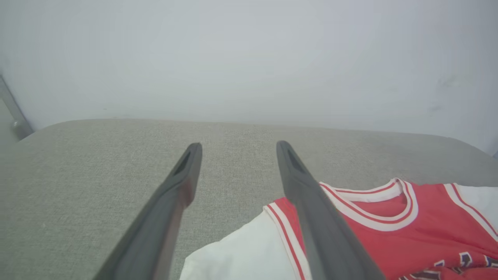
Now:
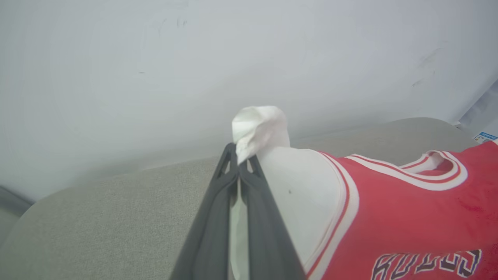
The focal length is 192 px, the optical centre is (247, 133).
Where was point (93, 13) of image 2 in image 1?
out of view
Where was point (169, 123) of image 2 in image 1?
[188, 90]
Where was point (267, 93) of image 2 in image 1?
[281, 73]
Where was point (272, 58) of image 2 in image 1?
[288, 39]
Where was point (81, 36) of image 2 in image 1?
out of view
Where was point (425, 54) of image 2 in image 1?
[428, 58]
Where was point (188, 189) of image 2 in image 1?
[198, 130]
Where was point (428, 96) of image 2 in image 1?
[435, 104]
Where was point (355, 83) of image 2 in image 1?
[363, 77]
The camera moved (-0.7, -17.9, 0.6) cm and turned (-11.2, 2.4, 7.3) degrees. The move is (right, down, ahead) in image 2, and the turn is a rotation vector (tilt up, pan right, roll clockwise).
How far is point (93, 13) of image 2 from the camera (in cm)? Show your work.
In image 1: out of view, so can't triangulate
Depth by eye ≈ 32.6 cm
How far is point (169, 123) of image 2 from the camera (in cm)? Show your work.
In image 1: (188, 90)
Lens distortion: small
Without the rotation = (188, 90) rotated by (11.2, -2.4, -7.3) degrees = (167, 57)
Disparity in y = 57 − 123 = -66 px
Pixels from centre = 57 − 133 = -76 px
Depth = (focal length × move down − pixels from centre × move ahead) ÷ disparity = (192 × (-17.9) − (-76) × 0.6) ÷ (-66) = (-3436.8 − (-45.6)) ÷ (-66) = -3391.2 ÷ (-66) = 51.4 cm
